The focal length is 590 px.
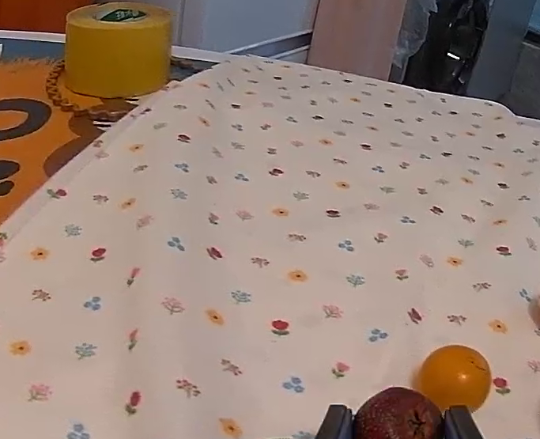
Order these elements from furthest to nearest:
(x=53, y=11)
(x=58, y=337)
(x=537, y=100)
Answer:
(x=537, y=100)
(x=53, y=11)
(x=58, y=337)

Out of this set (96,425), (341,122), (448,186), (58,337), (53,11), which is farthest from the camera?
(53,11)

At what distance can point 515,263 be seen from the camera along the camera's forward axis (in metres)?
0.267

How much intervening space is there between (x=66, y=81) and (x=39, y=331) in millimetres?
252

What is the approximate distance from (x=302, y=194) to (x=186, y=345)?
0.135 meters

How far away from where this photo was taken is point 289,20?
108.2 centimetres

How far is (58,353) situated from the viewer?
0.193 m

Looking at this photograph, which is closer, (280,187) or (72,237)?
(72,237)

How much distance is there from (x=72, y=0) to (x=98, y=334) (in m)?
0.781

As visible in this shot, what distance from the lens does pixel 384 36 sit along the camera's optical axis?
4.036 feet

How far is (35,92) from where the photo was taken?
394mm

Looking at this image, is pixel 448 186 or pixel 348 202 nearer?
pixel 348 202

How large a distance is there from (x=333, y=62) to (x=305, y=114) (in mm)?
843

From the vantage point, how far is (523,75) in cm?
259.4

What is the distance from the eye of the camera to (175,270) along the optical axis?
21.8 cm

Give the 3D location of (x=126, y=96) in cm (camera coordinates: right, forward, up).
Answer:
(-10.1, 39.5, 8.5)

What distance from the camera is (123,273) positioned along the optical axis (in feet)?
0.751

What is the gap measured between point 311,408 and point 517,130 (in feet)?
1.054

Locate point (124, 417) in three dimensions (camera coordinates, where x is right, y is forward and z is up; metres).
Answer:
(-0.047, 0.173, -0.059)

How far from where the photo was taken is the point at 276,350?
20.9 cm

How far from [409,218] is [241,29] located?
77.2 cm

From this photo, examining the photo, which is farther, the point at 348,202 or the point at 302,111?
the point at 302,111

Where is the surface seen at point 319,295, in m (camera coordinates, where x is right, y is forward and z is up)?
(0.020, 0.238, -0.031)
